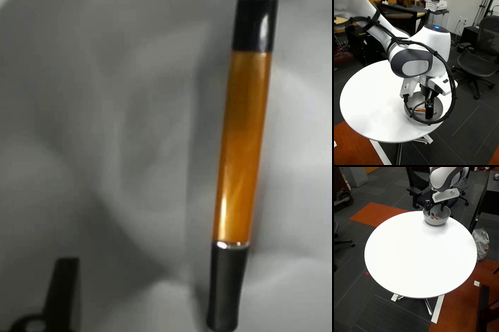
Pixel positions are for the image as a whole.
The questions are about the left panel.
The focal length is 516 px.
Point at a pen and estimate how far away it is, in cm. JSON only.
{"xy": [242, 141], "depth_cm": 15.9}
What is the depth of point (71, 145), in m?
0.160
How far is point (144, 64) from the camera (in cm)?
16.0
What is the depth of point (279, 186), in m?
0.184
